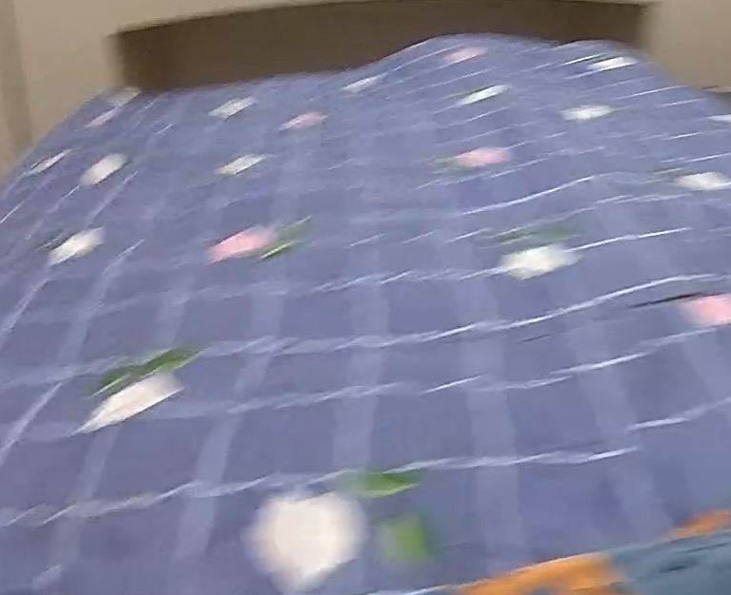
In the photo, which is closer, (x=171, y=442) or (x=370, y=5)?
(x=171, y=442)

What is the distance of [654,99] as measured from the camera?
912 millimetres

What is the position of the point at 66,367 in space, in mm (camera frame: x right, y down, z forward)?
(-197, 38, 439)

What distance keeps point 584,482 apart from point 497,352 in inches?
4.74

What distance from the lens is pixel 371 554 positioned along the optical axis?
0.281 metres

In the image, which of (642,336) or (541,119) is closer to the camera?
(642,336)

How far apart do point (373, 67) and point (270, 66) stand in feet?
2.319

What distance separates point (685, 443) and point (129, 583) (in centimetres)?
26.7

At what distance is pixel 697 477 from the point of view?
0.963ft

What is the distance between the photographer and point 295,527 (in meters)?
0.296

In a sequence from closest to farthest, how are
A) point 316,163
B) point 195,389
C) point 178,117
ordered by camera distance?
1. point 195,389
2. point 316,163
3. point 178,117

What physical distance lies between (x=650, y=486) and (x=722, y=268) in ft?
0.791

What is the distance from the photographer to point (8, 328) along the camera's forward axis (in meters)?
0.496

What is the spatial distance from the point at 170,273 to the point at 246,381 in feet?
0.576

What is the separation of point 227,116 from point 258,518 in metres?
0.821

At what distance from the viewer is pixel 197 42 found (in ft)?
5.972

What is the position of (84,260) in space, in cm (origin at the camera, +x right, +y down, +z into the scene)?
(-24.6, -4.0, 59.1)

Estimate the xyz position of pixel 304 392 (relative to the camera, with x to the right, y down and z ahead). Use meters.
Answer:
(-0.034, 0.052, 0.392)

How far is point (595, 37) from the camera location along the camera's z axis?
1.822 metres

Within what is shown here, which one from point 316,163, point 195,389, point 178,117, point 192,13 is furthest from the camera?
point 192,13

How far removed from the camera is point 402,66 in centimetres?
117.4

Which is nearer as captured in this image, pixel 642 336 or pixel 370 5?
pixel 642 336

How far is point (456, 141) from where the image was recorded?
80.5 cm
